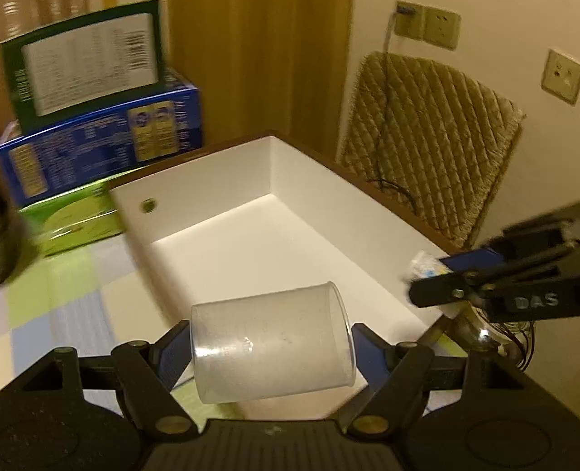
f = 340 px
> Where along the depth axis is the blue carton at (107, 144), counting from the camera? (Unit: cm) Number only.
37.5
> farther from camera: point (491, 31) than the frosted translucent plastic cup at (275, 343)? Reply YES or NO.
YES.
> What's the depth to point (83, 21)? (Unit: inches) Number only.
10.6
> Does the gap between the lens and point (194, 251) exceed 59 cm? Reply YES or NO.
NO.
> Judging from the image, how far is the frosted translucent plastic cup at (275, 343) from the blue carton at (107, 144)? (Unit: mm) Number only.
367
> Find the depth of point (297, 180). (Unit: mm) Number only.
475
